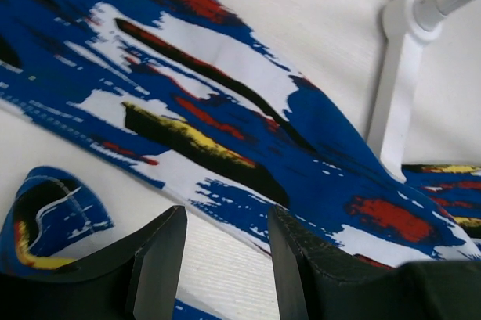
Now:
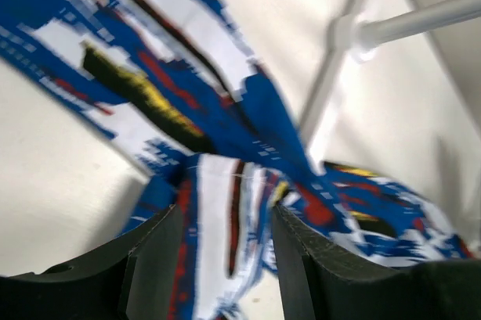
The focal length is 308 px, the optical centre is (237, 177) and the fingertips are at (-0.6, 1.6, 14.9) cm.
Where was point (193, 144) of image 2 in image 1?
[246, 177]
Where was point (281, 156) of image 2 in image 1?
[350, 170]
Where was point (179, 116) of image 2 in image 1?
[226, 152]
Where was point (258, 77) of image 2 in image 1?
[302, 92]
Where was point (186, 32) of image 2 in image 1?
[218, 66]
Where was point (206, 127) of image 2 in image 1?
[257, 156]
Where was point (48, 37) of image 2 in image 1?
[92, 108]
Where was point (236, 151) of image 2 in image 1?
[296, 175]
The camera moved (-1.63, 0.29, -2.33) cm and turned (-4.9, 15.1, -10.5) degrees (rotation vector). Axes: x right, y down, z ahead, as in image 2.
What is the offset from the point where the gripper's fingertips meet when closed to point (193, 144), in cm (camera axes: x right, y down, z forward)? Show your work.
Same point in image 1: (246, 177)
Lens distortion: small
Corrected for the turn = (246, 177) rotated by (4.9, -15.1, 10.5) degrees = (166, 144)
Disparity in x = 166 - 193 = -27 px
Pixels from centre = 166 - 237 = -71 px
Depth = (focal length * move right - pixels from centre * move ahead) / disparity = (308 * (-1.63) - (-71) * (-2.33)) / (-27) = (-502.04 - 165.43) / (-27) = -667.47 / (-27) = 24.7 cm
Right of the camera = (x - centre x) * depth / focal length = (193 - 237) * 24.7 / 308 = -3.5 cm
Down from the camera = (y - centre y) * depth / focal length = (144 - 177) * 24.7 / 308 = -2.6 cm
Offset = (right, down, depth) - fingertips = (-3.5, -2.6, 24.7) - (-0.6, 1.6, 14.9) = (-2.9, -4.2, 9.8) cm
Between the fingers? no
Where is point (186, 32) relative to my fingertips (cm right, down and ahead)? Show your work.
Same point in image 1: (218, 66)
Lens distortion: small
Corrected for the turn = (218, 66) rotated by (4.9, -15.1, 10.5) degrees = (157, 20)
Disparity in x = 157 - 186 = -29 px
Pixels from centre = 157 - 237 = -80 px
Depth = (focal length * move right - pixels from centre * move ahead) / disparity = (308 * (-1.63) - (-80) * (-2.33)) / (-29) = (-502.04 - 186.4) / (-29) = -688.44 / (-29) = 23.7 cm
Right of the camera: about -4.0 cm
Down from the camera: about -11.3 cm
Offset = (right, down, depth) - fingertips = (-4.0, -11.3, 23.7) - (-0.6, 1.6, 14.9) = (-3.4, -12.9, 8.8) cm
Between the fingers? no
